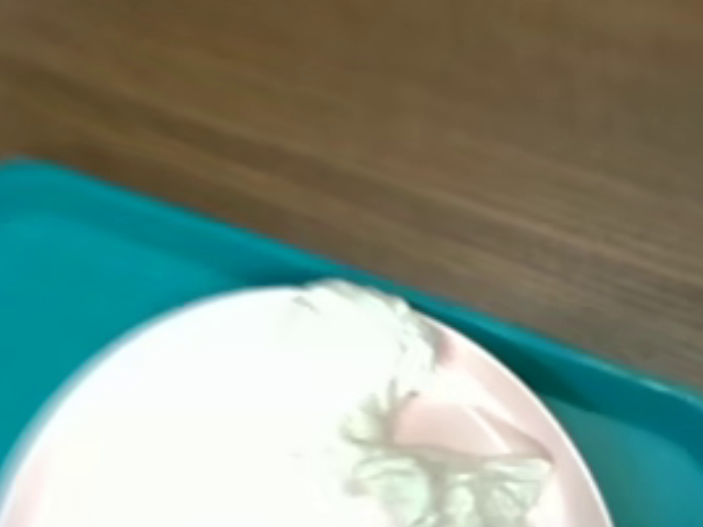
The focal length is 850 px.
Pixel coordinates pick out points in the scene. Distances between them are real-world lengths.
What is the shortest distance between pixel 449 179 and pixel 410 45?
0.169 feet

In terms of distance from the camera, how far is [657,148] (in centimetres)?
27.6

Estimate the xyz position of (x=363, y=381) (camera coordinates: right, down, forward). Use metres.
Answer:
(0.003, 0.034, 0.249)

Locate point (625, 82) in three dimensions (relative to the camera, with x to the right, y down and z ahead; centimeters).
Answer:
(9.1, -6.0, 28.3)

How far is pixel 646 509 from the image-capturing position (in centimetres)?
24.4

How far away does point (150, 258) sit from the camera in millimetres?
289

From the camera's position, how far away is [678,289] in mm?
263

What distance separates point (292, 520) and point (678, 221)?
15.1 centimetres

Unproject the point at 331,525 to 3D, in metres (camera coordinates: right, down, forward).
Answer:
(-0.006, 0.077, 0.250)

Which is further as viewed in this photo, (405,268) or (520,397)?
(405,268)

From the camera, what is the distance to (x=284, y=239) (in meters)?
0.287

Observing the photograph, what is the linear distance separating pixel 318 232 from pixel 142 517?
0.349 feet

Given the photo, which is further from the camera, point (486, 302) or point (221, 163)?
point (221, 163)

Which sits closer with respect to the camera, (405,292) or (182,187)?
(405,292)

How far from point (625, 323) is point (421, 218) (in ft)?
0.238

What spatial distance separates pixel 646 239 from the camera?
0.269 m

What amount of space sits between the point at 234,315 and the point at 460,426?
0.074m

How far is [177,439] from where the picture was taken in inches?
10.24

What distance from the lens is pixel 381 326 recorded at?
246 mm

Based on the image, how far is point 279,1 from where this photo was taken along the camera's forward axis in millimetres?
311

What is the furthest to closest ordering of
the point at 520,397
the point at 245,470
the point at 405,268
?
the point at 405,268
the point at 245,470
the point at 520,397

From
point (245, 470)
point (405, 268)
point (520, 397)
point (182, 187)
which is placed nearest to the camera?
point (520, 397)

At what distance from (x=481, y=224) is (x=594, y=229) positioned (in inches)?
1.40
